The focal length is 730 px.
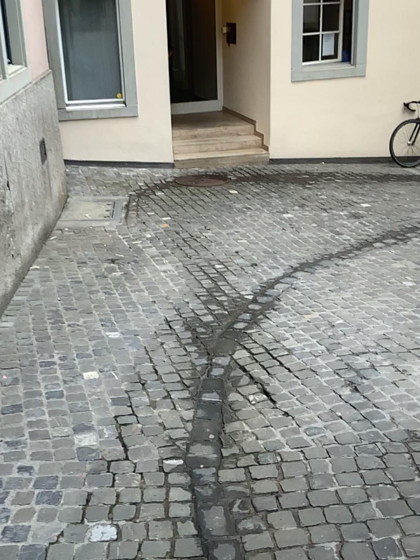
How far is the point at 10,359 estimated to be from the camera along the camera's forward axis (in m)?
4.02

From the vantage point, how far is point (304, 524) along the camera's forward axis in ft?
8.55

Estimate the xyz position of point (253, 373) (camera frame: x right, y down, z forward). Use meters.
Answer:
(0.23, 0.50, 3.88)

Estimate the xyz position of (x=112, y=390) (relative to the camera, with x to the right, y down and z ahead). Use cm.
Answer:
(-49, 56, 371)

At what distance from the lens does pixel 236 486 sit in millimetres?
2865

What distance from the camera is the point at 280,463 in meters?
3.02

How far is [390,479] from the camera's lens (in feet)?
9.31

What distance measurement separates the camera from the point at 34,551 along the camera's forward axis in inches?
97.5

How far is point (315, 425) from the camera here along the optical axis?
3300mm

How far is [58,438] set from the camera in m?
3.22

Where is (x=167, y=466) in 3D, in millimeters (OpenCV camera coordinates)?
(-174, 768, 3026)

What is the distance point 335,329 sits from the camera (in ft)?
14.5
